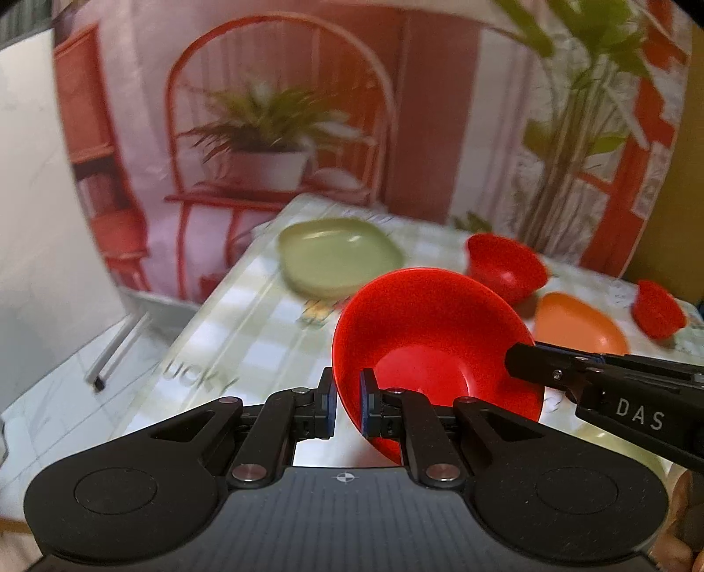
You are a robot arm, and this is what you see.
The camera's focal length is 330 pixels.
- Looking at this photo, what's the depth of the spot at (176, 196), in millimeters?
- 589 millimeters
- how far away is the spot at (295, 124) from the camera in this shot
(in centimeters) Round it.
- 47 centimeters
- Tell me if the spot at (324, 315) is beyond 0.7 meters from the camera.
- nope
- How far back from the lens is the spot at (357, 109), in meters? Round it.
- 0.44 meters
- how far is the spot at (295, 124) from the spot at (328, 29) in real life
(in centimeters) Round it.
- 17 centimeters
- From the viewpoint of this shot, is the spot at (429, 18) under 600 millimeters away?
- yep
